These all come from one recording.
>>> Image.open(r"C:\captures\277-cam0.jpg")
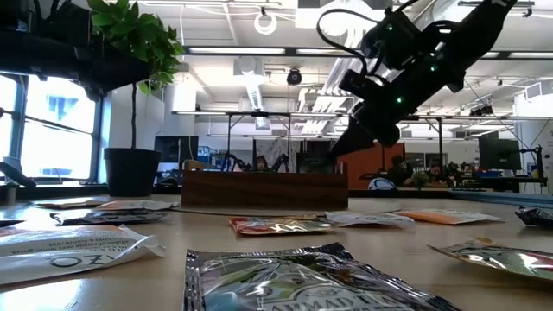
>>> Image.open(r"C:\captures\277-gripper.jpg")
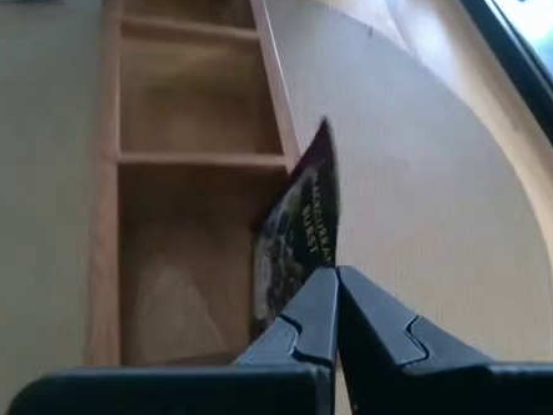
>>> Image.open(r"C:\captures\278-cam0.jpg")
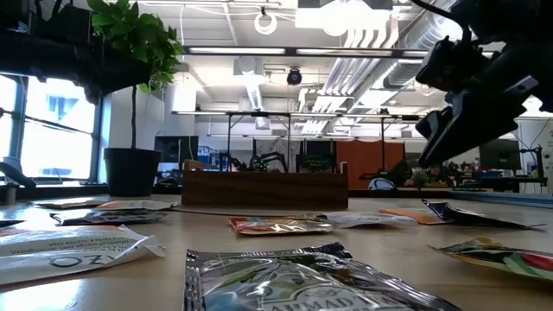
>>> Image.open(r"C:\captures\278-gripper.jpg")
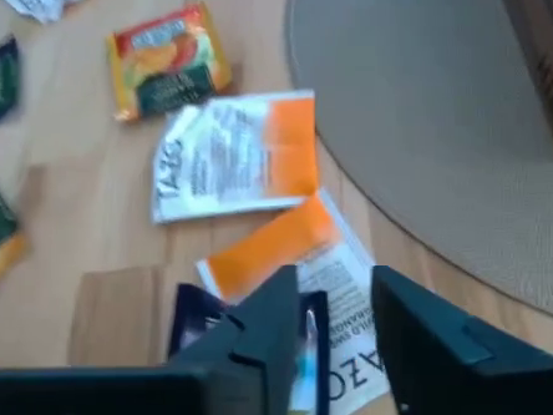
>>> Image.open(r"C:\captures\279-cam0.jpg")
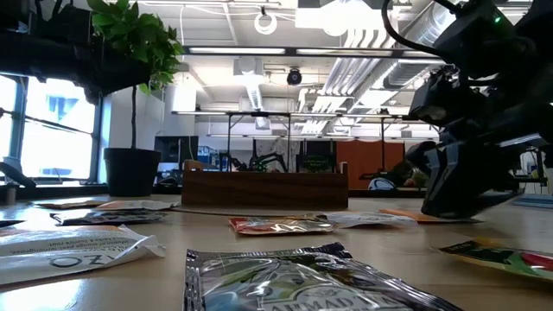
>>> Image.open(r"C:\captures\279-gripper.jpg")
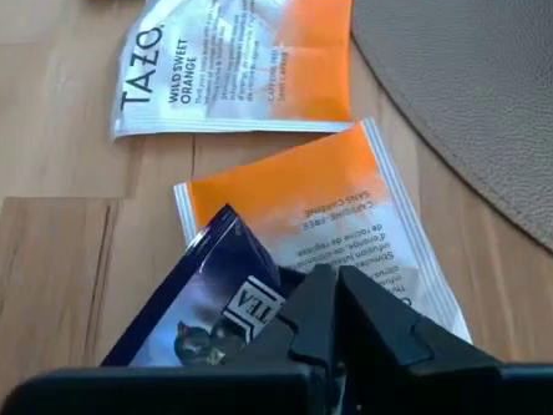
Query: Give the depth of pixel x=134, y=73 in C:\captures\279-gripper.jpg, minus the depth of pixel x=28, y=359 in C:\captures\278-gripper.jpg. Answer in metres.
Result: -0.040
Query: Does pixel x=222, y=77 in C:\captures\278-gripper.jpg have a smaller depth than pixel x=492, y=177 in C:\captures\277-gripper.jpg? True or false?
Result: true
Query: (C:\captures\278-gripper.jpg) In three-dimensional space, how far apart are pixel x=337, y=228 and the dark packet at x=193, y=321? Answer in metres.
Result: 0.070
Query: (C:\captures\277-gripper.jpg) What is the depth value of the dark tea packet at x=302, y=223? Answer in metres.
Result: 0.128
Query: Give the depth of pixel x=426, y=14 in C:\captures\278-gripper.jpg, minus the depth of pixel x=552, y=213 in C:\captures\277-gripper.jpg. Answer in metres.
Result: -0.056
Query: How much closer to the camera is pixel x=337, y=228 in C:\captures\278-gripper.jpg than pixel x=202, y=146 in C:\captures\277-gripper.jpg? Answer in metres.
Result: 0.043
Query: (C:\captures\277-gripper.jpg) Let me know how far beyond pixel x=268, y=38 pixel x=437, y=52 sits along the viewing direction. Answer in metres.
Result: 0.121
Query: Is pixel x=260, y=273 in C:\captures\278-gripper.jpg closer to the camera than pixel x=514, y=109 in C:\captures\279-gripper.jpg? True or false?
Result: false
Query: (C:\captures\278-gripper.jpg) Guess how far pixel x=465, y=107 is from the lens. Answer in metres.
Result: 0.183
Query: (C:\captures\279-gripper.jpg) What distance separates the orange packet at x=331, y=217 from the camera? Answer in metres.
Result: 0.107
